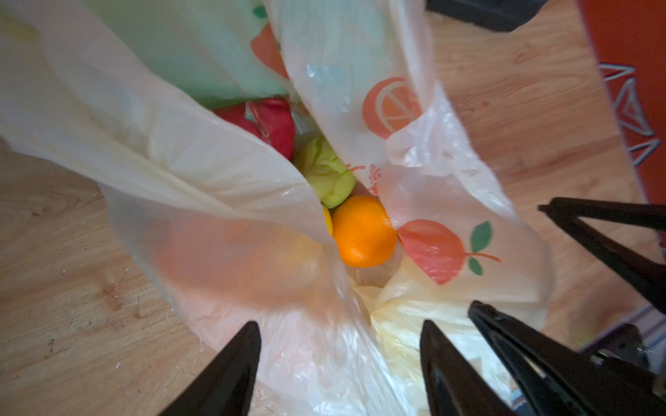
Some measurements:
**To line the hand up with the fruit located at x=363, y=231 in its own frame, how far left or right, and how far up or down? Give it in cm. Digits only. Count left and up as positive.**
[-2.8, -4.5]

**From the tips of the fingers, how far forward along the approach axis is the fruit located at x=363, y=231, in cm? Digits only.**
13.8

